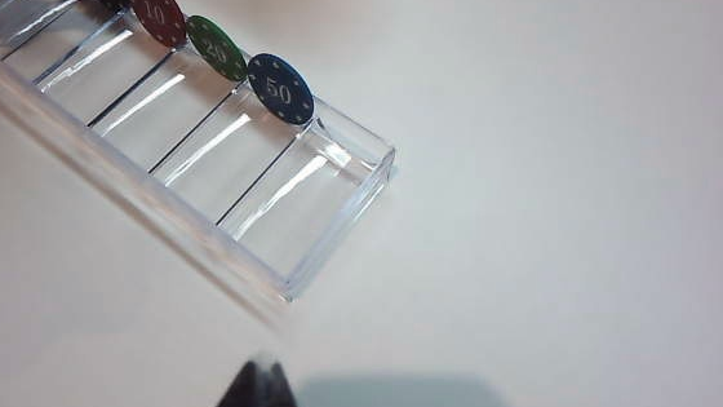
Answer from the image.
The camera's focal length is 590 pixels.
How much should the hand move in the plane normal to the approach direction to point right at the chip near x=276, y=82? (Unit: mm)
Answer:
left 13, down 36
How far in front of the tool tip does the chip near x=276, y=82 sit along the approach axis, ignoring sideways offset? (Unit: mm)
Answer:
176
